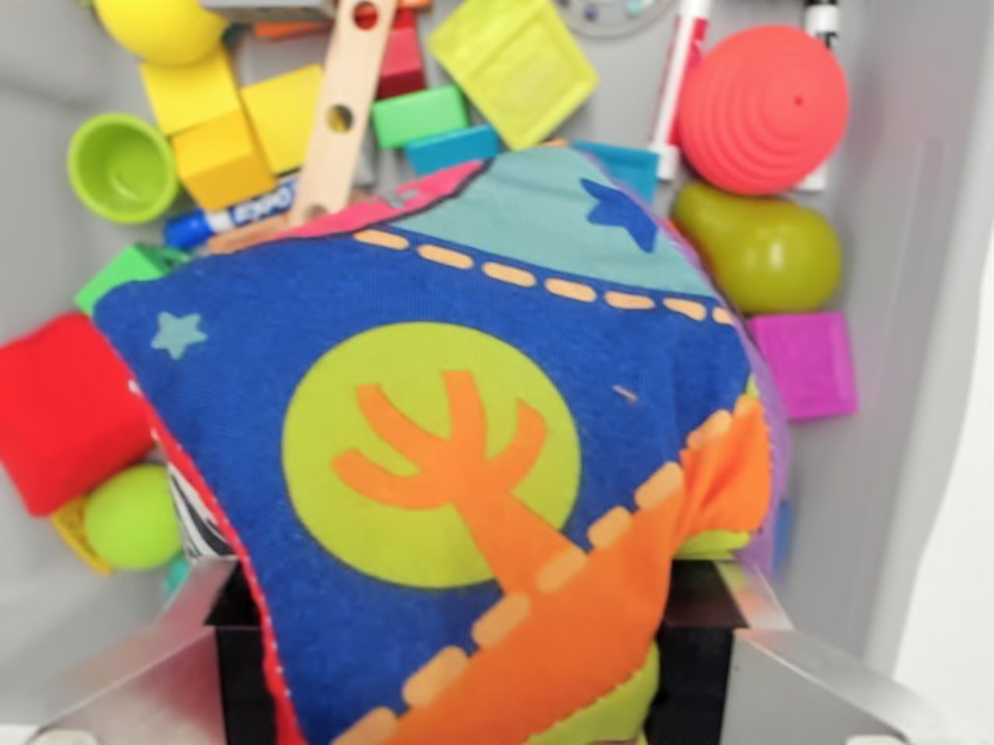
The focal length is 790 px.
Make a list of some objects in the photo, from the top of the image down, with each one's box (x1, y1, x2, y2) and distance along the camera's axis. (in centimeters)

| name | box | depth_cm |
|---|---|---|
| gray plastic bin | [0, 0, 994, 691] | 39.1 |
| red marker | [649, 0, 711, 180] | 41.6 |
| wooden strip with holes | [289, 0, 398, 227] | 39.3 |
| red cube block | [376, 9, 426, 99] | 40.3 |
| yellow block | [140, 45, 241, 135] | 41.8 |
| yellow block | [242, 65, 323, 174] | 41.9 |
| yellow block | [172, 110, 276, 210] | 41.1 |
| green cup | [67, 113, 179, 224] | 44.3 |
| blue marker | [163, 175, 297, 250] | 44.2 |
| green plastic pear | [673, 182, 842, 315] | 40.9 |
| magenta square block | [750, 312, 857, 419] | 42.0 |
| red cube block | [0, 314, 152, 517] | 41.1 |
| yellow block | [51, 497, 112, 574] | 46.0 |

